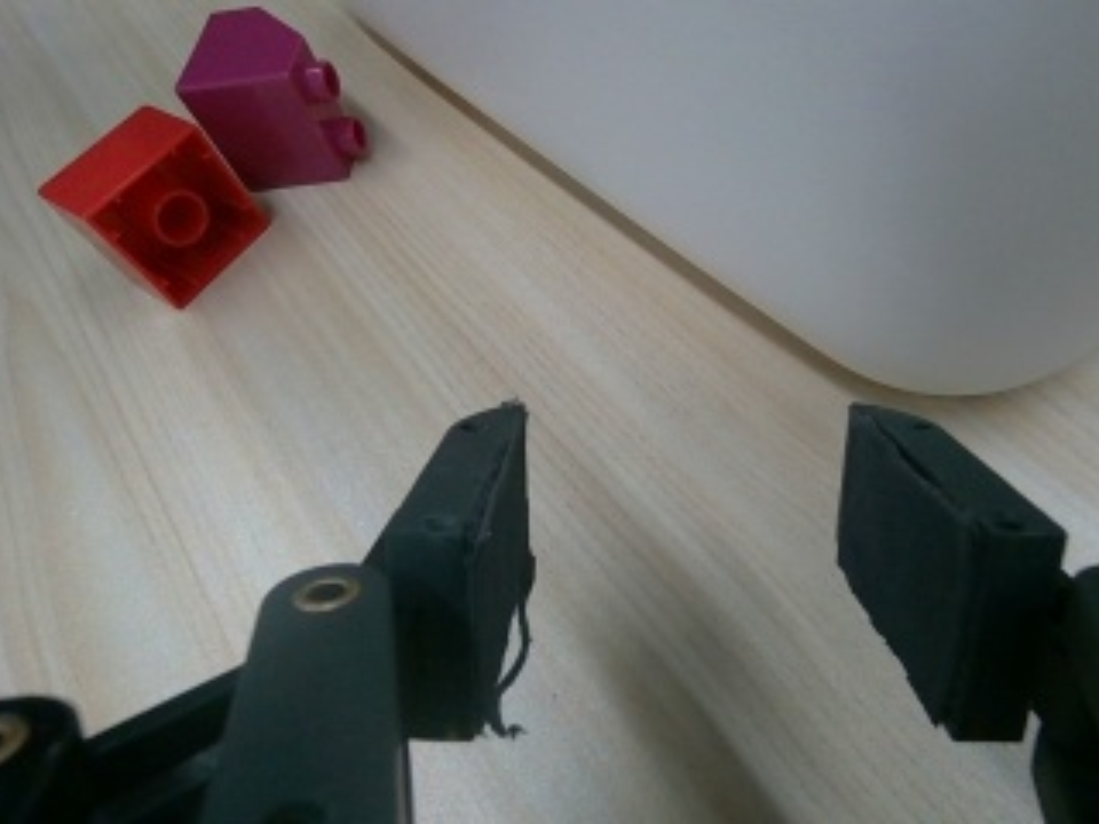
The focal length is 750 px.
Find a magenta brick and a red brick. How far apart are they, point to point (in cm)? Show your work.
Magenta brick: pixel (259, 97), depth ~ 17.4 cm
Red brick: pixel (156, 200), depth ~ 16.5 cm
Difference across the image ~ 3.3 cm
Depth difference = 17.4 - 16.5 = 0.9 cm
Total distance = sqrt(difference across the image**2 + depth difference**2) = sqrt(3.3**2 + 0.9**2) = 3.4 cm
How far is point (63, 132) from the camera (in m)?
0.225
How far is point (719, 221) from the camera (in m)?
0.133
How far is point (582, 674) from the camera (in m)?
0.124
